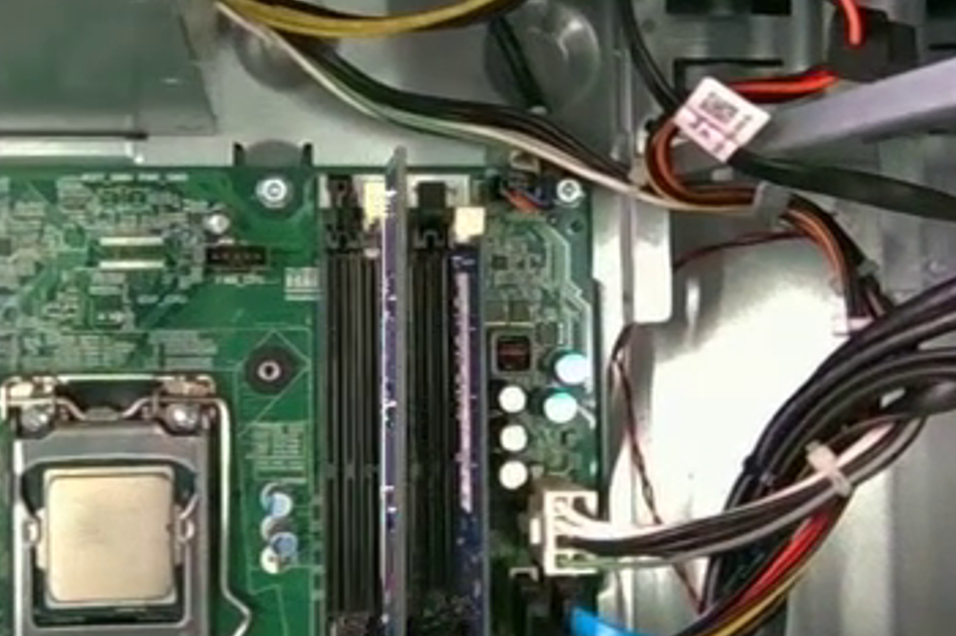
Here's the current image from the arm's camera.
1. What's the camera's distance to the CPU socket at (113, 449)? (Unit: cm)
That's 25.4 cm.
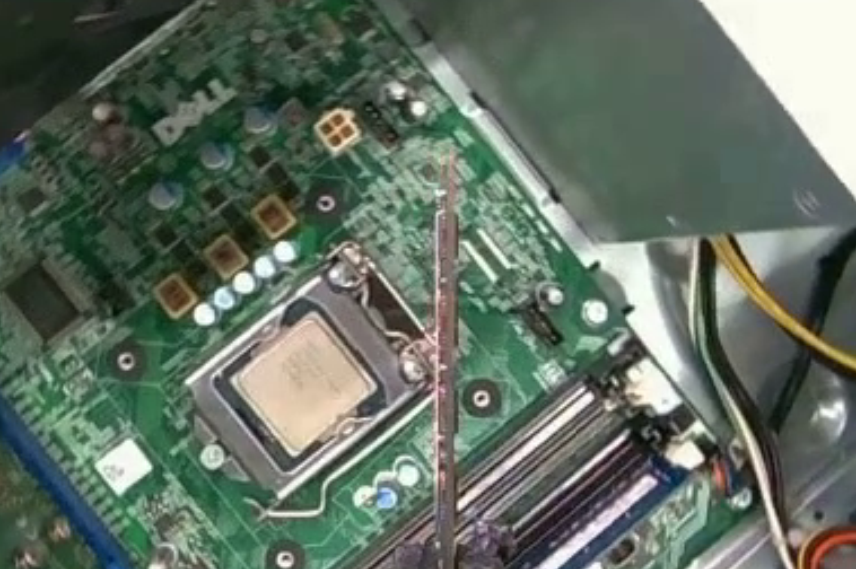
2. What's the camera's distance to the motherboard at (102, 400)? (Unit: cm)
That's 26.4 cm.
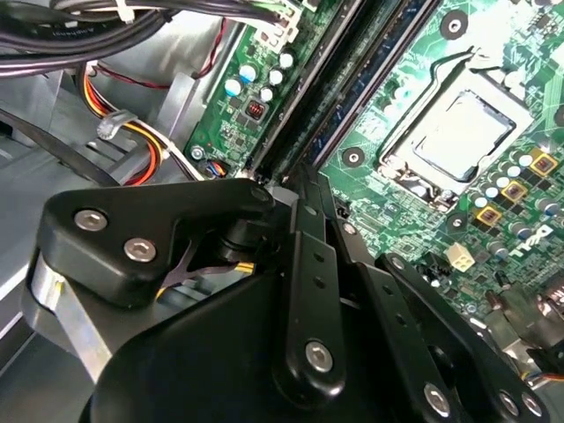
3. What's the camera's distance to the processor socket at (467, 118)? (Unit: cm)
That's 17.0 cm.
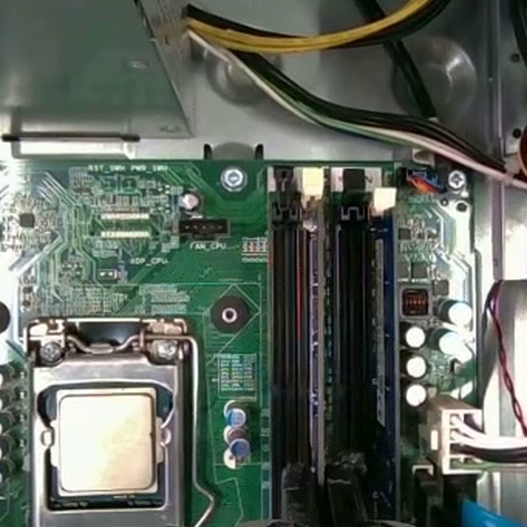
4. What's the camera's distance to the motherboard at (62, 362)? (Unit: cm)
That's 18.9 cm.
